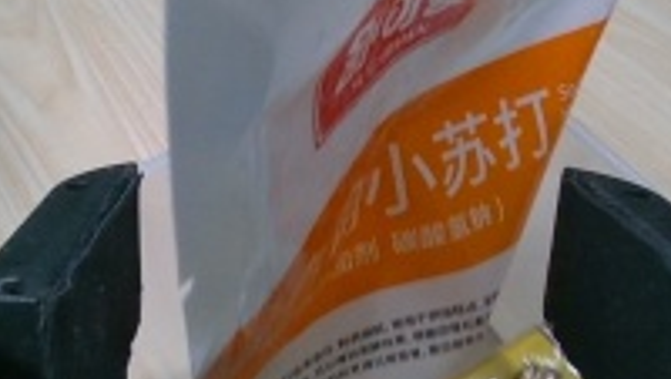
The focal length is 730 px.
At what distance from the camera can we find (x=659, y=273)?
0.08 metres

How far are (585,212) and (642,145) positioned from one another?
249 millimetres

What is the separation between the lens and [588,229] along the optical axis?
0.09 meters

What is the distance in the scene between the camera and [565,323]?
10.4 centimetres

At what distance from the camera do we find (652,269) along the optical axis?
0.261 ft

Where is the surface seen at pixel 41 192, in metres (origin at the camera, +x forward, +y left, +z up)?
(0.290, 0.120, -0.001)

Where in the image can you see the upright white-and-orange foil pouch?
[404,95]

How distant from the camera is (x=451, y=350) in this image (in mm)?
122

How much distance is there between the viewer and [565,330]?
104 millimetres

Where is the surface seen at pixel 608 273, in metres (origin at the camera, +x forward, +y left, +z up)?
(0.088, -0.031, -0.010)

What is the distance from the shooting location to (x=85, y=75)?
0.33 m

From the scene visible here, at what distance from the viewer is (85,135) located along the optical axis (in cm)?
30.9

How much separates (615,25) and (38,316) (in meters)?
0.36
